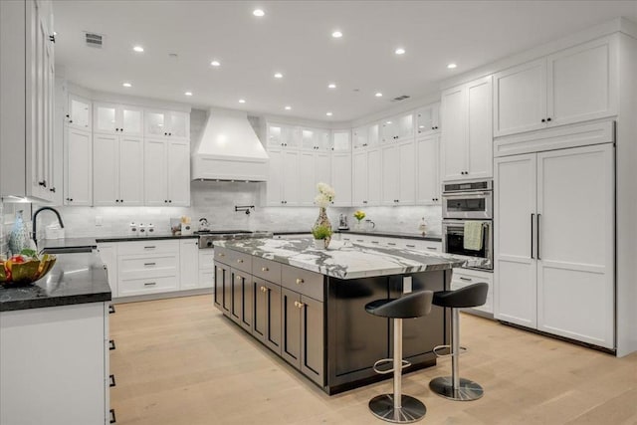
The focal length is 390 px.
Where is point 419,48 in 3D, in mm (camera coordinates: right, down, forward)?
(1079, -1754, 4188)

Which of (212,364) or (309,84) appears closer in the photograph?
(212,364)

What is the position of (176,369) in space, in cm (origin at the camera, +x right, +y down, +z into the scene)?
(-118, 131, 327)

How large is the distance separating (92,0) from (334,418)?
3675 millimetres

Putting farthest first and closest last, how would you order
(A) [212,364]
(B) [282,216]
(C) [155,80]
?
(B) [282,216] > (C) [155,80] > (A) [212,364]

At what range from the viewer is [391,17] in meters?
3.52

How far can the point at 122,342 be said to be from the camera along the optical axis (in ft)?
12.9

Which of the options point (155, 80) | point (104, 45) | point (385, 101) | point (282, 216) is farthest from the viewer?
point (282, 216)

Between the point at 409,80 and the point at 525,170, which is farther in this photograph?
the point at 409,80

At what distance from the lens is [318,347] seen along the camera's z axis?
9.04 feet

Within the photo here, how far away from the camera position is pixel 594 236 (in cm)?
366

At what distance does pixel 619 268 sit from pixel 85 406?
4.17 m

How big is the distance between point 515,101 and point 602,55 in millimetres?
869

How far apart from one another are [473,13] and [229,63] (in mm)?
2639

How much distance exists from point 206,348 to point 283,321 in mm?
990

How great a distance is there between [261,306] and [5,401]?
2.29 meters

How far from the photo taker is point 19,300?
153 centimetres

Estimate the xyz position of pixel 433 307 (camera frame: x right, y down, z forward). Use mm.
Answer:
(956, 786, 3260)

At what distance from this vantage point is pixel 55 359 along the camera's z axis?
1595 millimetres

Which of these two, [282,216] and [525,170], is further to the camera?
[282,216]

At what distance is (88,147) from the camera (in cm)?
556

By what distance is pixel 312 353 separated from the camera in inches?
113

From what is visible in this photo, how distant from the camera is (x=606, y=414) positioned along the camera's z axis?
8.29ft
